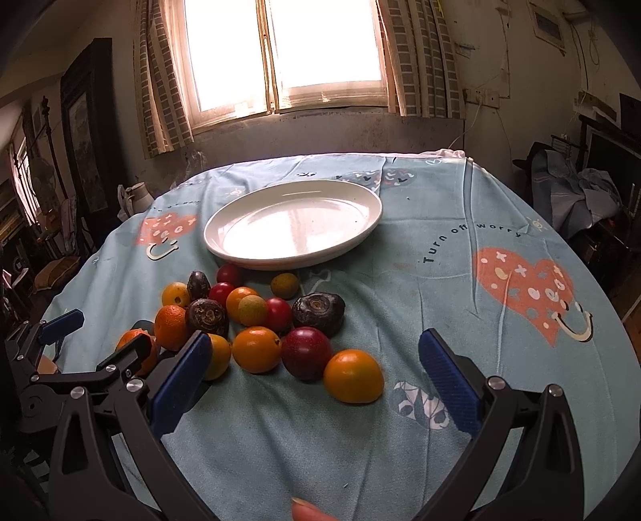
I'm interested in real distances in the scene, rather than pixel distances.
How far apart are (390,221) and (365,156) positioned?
0.356 metres

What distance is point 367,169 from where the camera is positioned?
20.75 inches

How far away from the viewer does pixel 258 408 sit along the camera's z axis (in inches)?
6.04

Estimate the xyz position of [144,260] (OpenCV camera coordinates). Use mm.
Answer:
(-282, -2, 332)

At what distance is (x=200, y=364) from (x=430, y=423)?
5.63 inches

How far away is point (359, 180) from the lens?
1.466 ft

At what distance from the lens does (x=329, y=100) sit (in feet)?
3.099

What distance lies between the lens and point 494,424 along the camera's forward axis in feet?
0.143

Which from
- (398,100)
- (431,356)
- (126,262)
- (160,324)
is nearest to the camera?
(431,356)

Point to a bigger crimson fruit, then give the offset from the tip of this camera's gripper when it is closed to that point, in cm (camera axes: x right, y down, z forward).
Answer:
[307, 353], offset (-0.8, 2.7, 3.4)

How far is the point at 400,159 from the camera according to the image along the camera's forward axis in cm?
58.0

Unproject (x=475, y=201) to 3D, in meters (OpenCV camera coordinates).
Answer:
(0.263, -0.100, 0.341)

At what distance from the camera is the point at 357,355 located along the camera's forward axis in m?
0.153

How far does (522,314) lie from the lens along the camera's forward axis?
16.9 centimetres

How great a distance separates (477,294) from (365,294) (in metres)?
0.114

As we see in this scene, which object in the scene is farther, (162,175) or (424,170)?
(162,175)

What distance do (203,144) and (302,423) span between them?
1.376 meters
